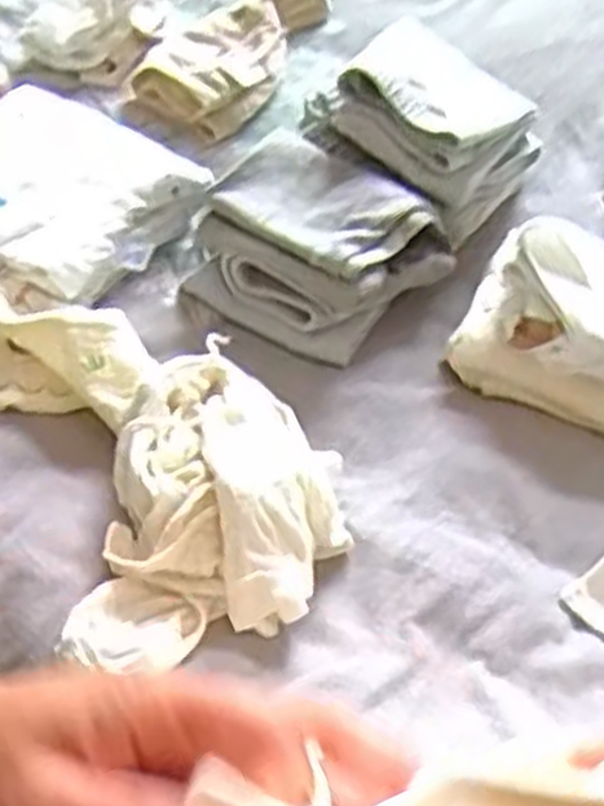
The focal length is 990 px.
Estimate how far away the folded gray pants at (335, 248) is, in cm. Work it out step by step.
Opposite edges: (225, 178), (431, 284)
Real size ≈ 14.7 cm
Size in the image = √((431 - 225)² + (284 - 178)²) = 232 px
Distance from the camera = focal length · real size / size in the image = 990 · 14.7 / 232 = 62.7 cm
